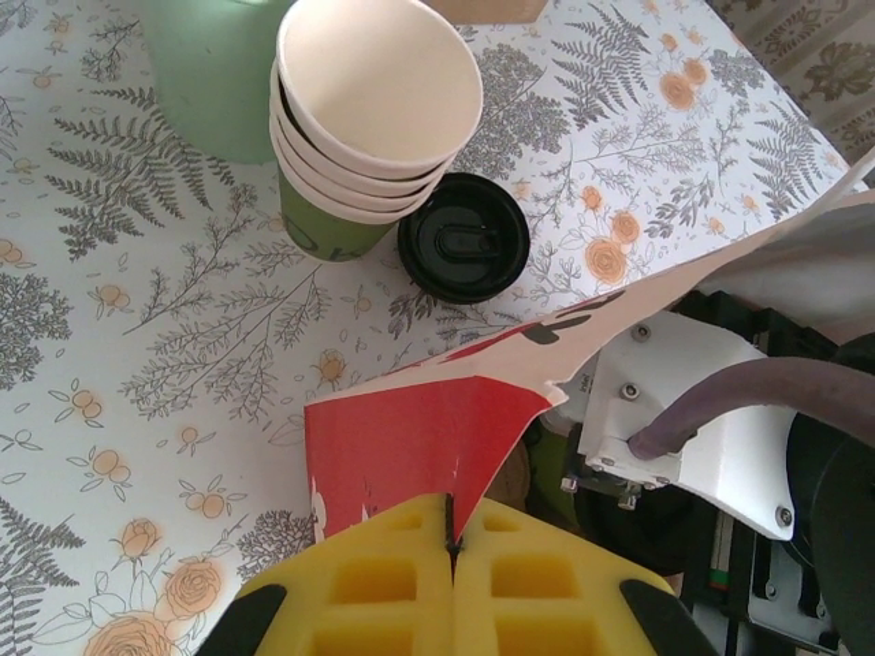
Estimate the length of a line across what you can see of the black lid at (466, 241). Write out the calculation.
Physical size: about 9.1 cm
Endpoints: (422, 288), (510, 197)
Apparent size = sqrt((510 - 422)^2 + (288 - 197)^2) = 127 px
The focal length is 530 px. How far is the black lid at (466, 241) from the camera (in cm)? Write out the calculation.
Distance = focal length * physical size / apparent size = 530 * 9.1 / 127 = 38.0 cm
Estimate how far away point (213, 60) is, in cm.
26.5
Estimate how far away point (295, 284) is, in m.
0.347
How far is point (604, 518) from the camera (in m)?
0.248
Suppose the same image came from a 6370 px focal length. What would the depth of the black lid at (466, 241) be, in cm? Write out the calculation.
Distance = focal length * physical size / apparent size = 6370 * 9.1 / 127 = 456.4 cm
